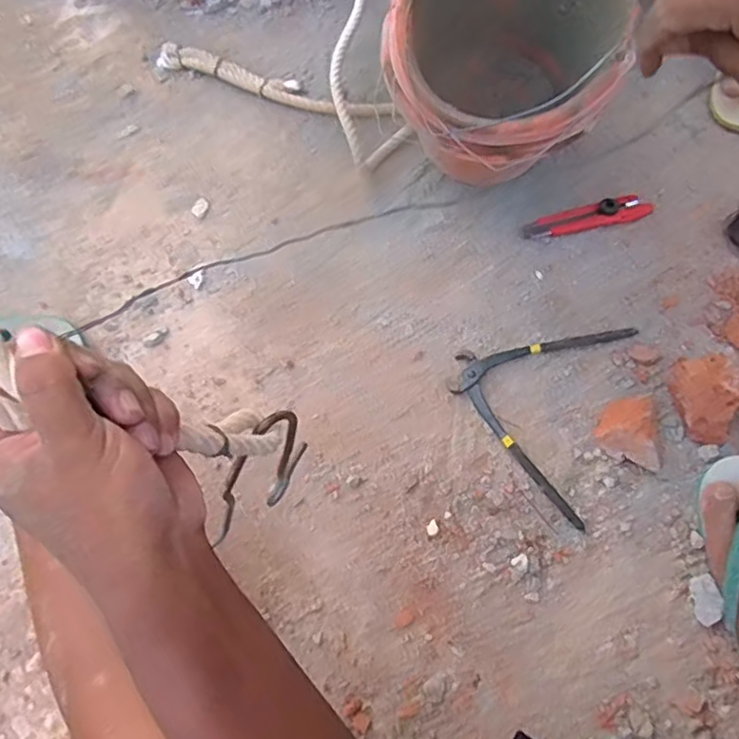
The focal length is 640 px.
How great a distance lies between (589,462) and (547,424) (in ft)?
0.191

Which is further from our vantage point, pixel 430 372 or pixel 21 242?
pixel 21 242

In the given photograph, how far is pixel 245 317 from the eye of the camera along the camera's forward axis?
746 millimetres

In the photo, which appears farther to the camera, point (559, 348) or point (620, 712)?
point (559, 348)

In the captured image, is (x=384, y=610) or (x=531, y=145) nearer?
(x=531, y=145)

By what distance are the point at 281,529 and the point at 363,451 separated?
115 mm

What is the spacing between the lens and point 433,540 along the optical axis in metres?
0.653

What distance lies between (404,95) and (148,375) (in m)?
0.411

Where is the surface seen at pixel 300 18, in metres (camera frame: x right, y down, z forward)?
(-0.088, -0.456, 0.827)

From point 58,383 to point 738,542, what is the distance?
579 mm

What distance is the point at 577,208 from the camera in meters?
0.716

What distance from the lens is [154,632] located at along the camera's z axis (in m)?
0.304

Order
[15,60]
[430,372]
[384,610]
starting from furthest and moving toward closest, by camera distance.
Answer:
1. [15,60]
2. [430,372]
3. [384,610]

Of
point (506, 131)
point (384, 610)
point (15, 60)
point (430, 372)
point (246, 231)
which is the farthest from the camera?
point (15, 60)

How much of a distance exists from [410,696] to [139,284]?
534 millimetres

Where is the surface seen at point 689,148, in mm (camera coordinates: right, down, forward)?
(383, -265, 720)

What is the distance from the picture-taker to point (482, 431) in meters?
0.676

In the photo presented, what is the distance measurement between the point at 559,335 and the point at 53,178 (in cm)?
63.8

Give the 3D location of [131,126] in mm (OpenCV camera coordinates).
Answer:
(-294, -305, 824)

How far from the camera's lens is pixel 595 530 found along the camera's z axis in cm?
63.5

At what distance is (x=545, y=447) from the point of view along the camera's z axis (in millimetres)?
663

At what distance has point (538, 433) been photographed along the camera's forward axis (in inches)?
26.32

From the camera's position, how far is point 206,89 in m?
0.821
